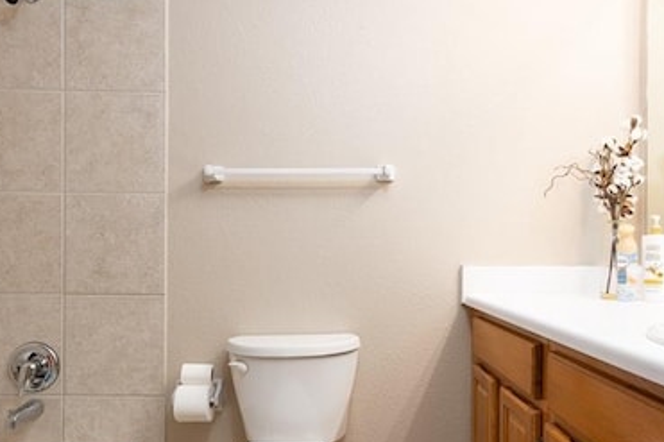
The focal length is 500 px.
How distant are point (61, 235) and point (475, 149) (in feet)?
4.62

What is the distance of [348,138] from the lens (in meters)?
1.71

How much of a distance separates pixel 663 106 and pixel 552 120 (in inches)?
13.0

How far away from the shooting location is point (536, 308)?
4.14 feet

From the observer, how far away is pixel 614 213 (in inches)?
62.2

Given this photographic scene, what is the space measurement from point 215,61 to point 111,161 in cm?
48

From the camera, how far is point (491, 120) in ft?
5.66

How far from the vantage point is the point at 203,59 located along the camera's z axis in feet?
5.66

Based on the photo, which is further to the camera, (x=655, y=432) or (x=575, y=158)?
(x=575, y=158)

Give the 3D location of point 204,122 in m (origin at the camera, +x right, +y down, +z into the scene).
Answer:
(-0.42, -0.32, 1.71)

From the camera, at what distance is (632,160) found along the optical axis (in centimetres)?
154

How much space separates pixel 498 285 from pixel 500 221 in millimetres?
221

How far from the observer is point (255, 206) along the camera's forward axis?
1.69m

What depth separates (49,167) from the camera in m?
1.68

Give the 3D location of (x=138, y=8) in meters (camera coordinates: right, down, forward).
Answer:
(-0.63, -0.69, 1.73)

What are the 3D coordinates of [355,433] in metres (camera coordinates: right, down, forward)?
(0.08, 0.73, 1.64)

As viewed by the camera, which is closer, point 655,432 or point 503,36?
point 655,432

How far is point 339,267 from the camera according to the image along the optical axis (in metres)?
1.68

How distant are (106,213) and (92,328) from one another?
0.38 metres

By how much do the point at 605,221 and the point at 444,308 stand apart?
2.11 feet
